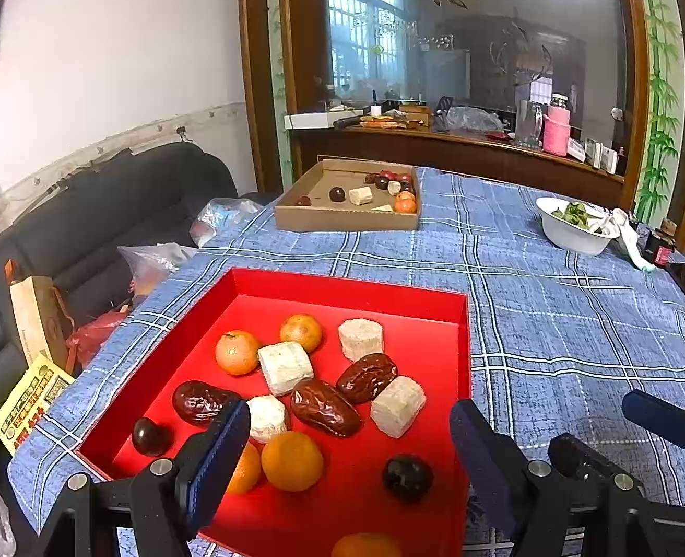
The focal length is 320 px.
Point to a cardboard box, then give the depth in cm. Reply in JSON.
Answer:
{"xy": [344, 219], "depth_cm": 42.2}

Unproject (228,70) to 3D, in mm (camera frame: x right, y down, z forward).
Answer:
(-578, -1081, 1318)

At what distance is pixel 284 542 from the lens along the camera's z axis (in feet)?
0.41

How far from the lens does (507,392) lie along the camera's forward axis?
204 millimetres

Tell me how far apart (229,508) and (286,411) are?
73mm

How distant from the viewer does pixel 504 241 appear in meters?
0.40

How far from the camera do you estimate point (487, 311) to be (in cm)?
28.5

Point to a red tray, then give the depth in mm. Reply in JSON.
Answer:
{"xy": [354, 285], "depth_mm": 283}

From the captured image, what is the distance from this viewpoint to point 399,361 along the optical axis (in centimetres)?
23.8

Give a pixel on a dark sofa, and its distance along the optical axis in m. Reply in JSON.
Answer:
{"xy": [109, 216], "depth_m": 0.849}

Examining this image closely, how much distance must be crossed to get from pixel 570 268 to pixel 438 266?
18.8cm

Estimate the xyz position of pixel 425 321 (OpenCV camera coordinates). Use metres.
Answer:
(0.074, 0.038, 0.277)

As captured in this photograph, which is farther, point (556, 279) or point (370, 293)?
point (556, 279)

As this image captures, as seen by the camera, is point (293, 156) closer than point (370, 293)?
No

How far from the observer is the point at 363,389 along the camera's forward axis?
0.20 metres

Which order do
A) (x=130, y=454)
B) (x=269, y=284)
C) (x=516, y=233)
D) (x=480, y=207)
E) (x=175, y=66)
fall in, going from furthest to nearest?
(x=175, y=66)
(x=480, y=207)
(x=516, y=233)
(x=269, y=284)
(x=130, y=454)

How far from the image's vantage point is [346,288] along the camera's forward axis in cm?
28.7

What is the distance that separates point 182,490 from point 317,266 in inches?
12.36

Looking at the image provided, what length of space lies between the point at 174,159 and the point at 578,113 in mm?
1417

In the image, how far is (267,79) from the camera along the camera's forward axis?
1.23m
